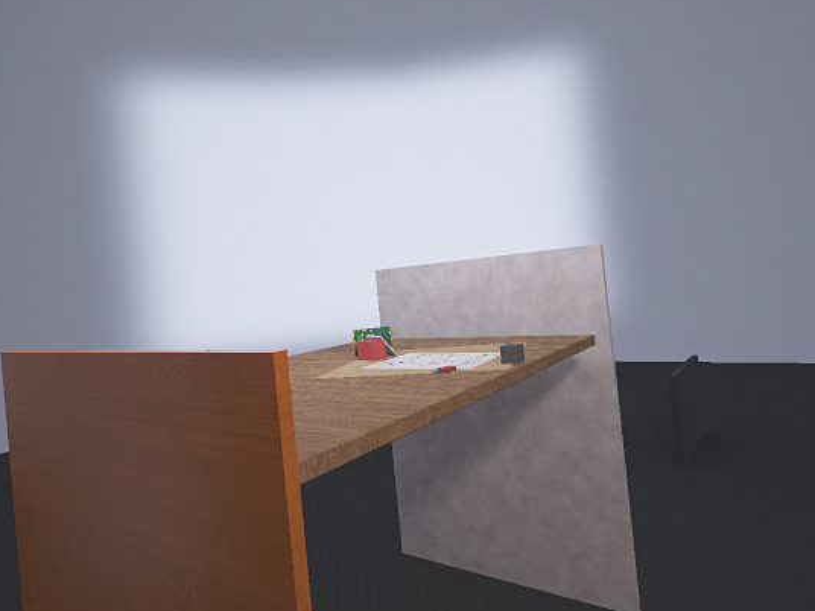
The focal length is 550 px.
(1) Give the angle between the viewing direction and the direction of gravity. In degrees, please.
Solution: 87
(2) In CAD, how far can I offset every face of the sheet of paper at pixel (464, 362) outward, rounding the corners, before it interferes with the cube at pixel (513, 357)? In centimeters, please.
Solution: 5
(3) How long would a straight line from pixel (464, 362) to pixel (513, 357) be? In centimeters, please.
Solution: 13
